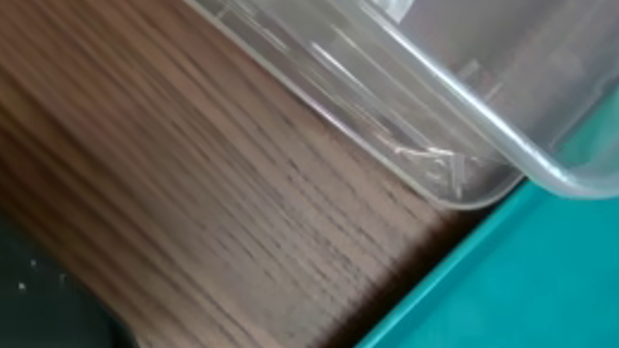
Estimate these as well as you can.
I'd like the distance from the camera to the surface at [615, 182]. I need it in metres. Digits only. 0.18
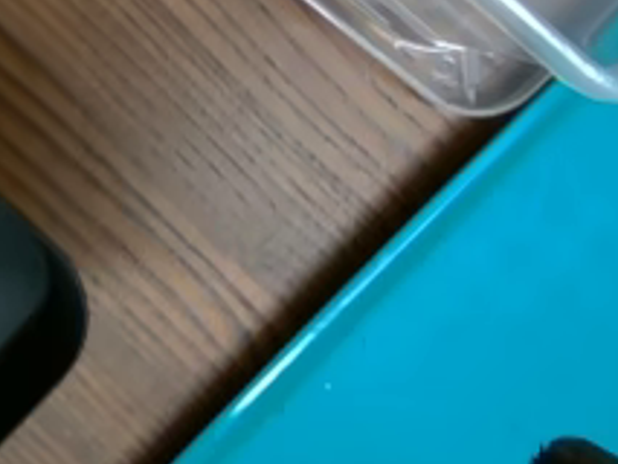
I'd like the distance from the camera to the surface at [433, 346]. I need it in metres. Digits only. 0.31
